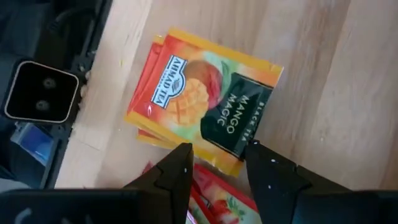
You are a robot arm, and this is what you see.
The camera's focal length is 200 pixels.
How far to the side of the end effector does the mango packet at [205, 111] lie in mm? A rough figure will do. -> About 7mm to the left.
Along the gripper's pointing direction, how far is the fingertip plane from the mango packet at [205, 111] in mm? A rough figure will do. -> About 15mm, forward only.
